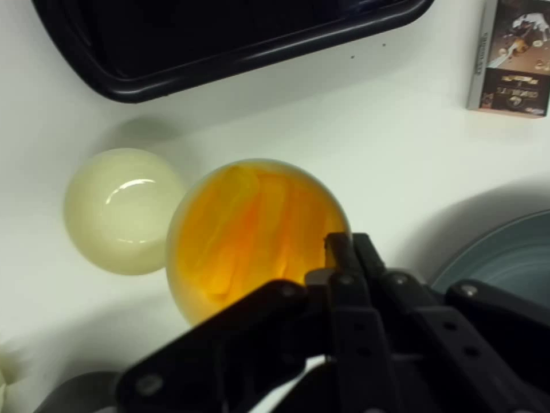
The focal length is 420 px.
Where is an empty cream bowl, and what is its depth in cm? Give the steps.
Pixel: (127, 213)
Edges: (103, 269), (138, 149)
Apparent size = √((138 - 103)² + (269 - 149)²) = 125 px
Actual size ≈ 8.1 cm
Distance from the camera = focal length · actual size / apparent size = 420 · 8.1 / 125 = 27.2 cm
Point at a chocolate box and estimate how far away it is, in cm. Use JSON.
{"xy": [522, 60], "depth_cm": 28.8}
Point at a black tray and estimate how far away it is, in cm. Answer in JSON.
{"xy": [244, 66], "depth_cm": 26.0}
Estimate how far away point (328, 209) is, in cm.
17.2
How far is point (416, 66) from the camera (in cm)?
30.1
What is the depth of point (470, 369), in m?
0.083
